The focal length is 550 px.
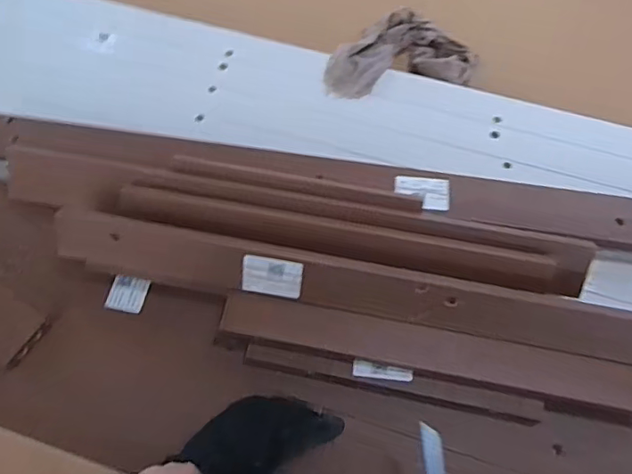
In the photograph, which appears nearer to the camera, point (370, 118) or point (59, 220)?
point (59, 220)

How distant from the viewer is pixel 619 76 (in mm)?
1486

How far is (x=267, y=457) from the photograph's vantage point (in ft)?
1.630

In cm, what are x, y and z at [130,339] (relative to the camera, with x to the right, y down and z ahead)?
(-20.5, 11.4, 60.5)

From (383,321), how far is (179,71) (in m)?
0.445

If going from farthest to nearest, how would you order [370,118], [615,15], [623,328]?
[615,15] → [370,118] → [623,328]

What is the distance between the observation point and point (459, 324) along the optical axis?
551 mm

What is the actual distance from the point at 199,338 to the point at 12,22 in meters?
0.588

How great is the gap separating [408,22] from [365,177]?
0.325 m

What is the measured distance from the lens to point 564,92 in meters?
1.586

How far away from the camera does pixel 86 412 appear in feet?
1.894

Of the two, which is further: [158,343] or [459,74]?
[459,74]

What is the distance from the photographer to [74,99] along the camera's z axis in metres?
0.755

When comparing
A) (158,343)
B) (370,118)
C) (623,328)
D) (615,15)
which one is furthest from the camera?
(615,15)

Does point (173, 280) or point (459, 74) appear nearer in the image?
point (173, 280)

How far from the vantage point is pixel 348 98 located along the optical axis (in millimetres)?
734

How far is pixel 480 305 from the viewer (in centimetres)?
54.7

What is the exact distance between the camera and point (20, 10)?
0.821m

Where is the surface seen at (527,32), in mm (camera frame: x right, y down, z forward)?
(592, -573, 1554)

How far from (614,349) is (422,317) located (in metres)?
0.188

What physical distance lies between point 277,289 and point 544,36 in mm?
1337

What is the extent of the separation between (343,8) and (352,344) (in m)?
1.202

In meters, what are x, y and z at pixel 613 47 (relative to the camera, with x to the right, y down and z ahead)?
(0.785, -0.499, 1.467)
